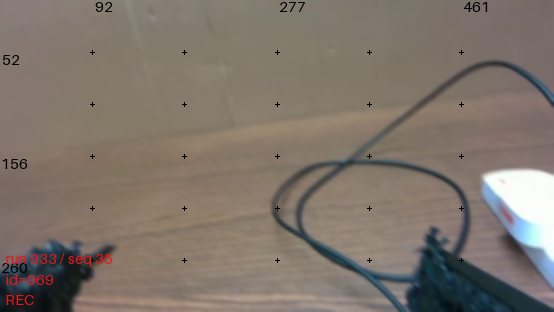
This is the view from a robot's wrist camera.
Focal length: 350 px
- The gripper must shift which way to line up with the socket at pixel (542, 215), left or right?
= right
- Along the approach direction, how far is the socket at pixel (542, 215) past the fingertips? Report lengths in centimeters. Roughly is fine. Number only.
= 14
